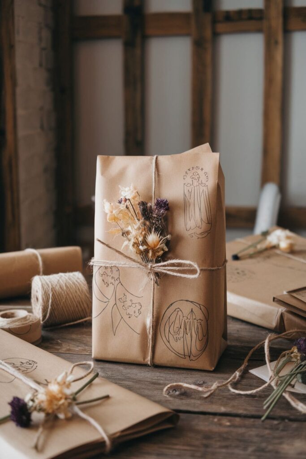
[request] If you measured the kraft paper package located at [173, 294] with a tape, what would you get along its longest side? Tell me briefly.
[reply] The actual length of the kraft paper package located at [173, 294] is close to 23.5 cm.
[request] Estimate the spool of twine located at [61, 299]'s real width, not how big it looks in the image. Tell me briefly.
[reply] In reality, the spool of twine located at [61, 299] is 7.8 cm wide.
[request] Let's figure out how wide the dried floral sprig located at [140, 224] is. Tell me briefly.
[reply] Edge to edge, the dried floral sprig located at [140, 224] spans 7.0 cm.
